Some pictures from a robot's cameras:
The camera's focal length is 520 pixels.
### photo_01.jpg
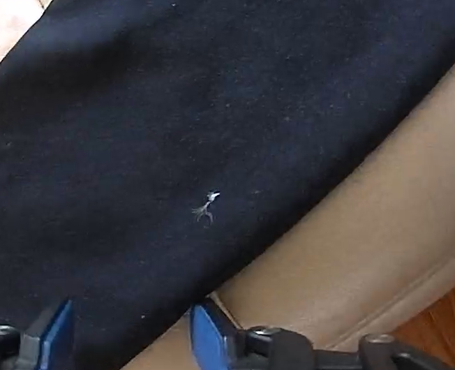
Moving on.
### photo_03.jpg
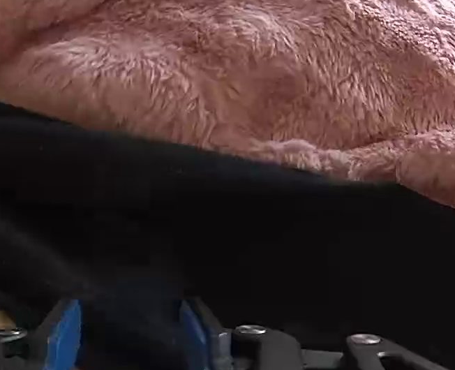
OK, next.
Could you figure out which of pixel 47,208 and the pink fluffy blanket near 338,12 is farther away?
It's the pink fluffy blanket near 338,12.
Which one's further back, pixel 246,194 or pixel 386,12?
Pixel 386,12, by depth.
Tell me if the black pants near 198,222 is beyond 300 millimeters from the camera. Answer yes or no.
no
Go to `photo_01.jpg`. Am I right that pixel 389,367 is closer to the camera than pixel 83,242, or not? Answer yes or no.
yes
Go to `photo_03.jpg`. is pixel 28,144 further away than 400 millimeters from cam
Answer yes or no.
no
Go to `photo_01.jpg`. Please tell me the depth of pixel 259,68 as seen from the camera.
I'd say 163 millimeters.
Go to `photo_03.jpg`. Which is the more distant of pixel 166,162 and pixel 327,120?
Pixel 327,120 is the more distant one.
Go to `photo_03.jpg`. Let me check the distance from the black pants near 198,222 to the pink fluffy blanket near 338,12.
Around 172 millimeters, point to point.
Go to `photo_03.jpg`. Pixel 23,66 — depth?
Somewhere near 246 millimeters.
